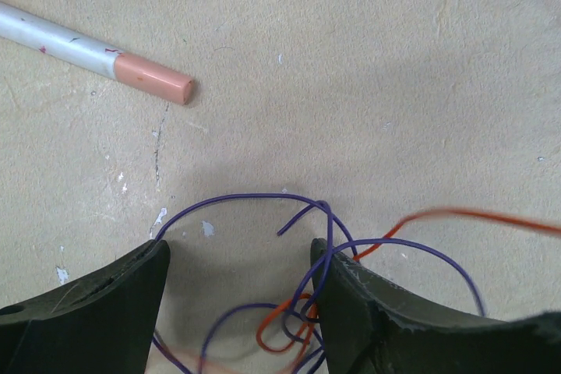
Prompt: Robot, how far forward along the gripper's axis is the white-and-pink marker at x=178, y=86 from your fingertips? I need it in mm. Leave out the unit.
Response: 41

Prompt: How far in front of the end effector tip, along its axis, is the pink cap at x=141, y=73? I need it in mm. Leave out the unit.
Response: 45

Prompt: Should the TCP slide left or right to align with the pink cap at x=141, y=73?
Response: left

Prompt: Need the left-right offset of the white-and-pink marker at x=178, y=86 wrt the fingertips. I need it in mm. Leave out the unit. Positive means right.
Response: -24

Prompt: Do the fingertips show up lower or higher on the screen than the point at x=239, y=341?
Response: higher

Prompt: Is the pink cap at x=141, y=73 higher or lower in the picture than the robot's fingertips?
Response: higher

